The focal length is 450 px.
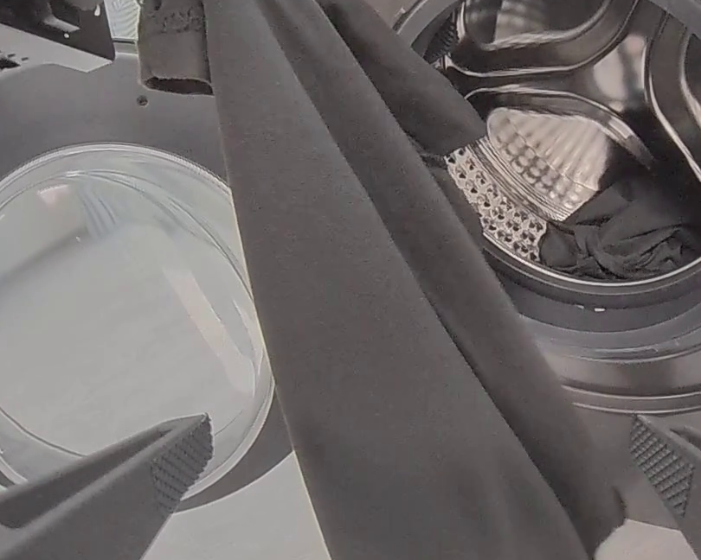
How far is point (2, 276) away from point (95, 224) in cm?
8.9

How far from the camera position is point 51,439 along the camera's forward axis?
1.219 feet

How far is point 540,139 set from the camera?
0.569 metres

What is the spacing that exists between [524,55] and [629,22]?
149mm

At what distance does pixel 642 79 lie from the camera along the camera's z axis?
410mm

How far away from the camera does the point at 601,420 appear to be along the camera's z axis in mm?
394

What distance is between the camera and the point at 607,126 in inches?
18.84

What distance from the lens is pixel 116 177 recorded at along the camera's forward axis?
332 mm

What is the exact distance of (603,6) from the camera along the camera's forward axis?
39.3 centimetres

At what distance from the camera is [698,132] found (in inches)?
15.82

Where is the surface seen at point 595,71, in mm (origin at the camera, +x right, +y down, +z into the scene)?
(291, -243, 447)

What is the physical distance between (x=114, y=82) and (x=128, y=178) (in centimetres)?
7.5

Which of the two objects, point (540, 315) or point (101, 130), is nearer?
point (101, 130)

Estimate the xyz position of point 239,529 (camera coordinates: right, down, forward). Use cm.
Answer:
(-18.8, 41.5, 71.5)

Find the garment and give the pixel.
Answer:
(393,364)

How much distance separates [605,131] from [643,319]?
0.282 m

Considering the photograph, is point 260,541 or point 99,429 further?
point 260,541

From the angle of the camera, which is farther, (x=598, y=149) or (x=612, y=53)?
(x=598, y=149)
